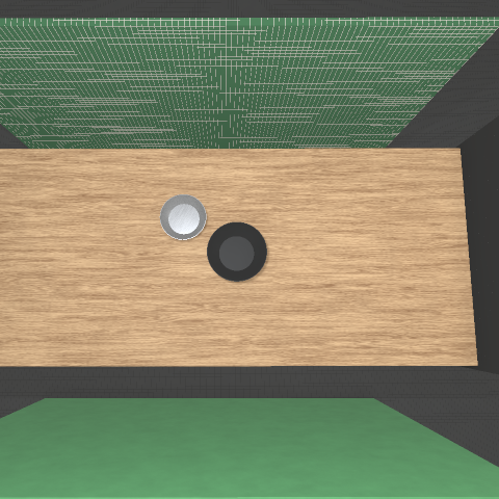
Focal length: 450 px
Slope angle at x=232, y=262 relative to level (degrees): 0
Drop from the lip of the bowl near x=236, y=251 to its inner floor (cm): 3.6
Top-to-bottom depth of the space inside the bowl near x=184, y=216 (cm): 2.5
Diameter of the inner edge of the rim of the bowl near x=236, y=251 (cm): 14.6
